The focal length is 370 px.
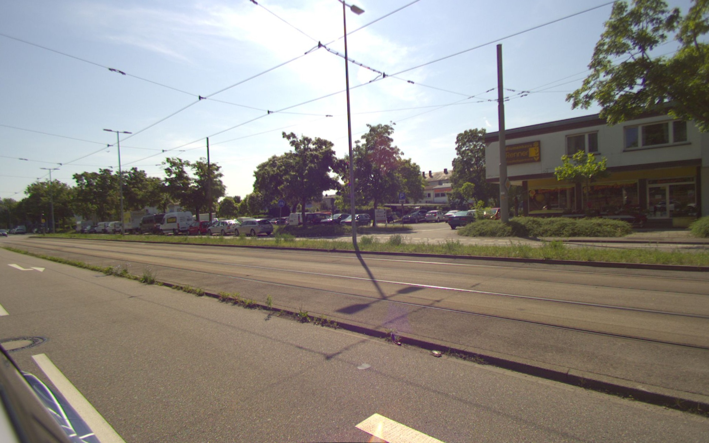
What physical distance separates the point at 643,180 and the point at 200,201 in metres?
42.9

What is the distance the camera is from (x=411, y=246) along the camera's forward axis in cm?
1387

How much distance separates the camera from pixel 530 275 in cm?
815

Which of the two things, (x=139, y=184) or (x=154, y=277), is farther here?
(x=139, y=184)

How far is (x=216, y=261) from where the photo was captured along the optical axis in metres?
13.7

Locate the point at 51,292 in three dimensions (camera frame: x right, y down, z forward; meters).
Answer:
(-6.93, 1.65, 8.58)

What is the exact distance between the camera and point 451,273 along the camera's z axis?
895 centimetres

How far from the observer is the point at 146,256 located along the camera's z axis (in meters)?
17.8

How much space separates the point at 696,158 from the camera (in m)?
20.3

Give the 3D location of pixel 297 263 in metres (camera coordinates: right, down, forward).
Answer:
(-1.69, 1.37, 12.14)

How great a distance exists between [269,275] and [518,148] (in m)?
22.5

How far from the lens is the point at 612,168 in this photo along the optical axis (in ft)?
74.9

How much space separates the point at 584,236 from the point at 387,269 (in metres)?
12.4

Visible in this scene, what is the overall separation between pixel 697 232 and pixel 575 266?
10917mm

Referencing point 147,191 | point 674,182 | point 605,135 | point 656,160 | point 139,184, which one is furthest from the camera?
point 139,184

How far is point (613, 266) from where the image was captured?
341 inches

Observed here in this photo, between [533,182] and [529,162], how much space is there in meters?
2.36

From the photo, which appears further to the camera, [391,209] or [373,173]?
[391,209]

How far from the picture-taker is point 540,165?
25.5 meters

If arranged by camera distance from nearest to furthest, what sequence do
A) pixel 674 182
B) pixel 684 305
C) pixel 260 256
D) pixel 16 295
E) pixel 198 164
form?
pixel 684 305, pixel 16 295, pixel 260 256, pixel 674 182, pixel 198 164

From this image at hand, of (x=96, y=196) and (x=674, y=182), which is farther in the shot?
(x=96, y=196)

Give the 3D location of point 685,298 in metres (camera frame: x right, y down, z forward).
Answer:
(5.18, 1.16, 5.66)

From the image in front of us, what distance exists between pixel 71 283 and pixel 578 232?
20.1 m
